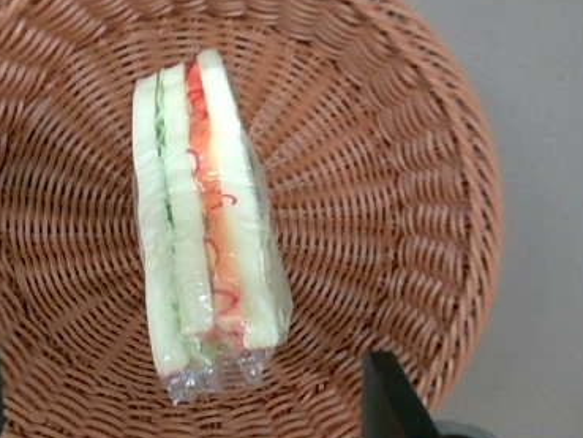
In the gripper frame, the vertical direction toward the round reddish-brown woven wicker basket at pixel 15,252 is down.
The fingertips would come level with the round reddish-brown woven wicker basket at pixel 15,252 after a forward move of 169 mm.
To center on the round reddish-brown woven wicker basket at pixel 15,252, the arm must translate left.
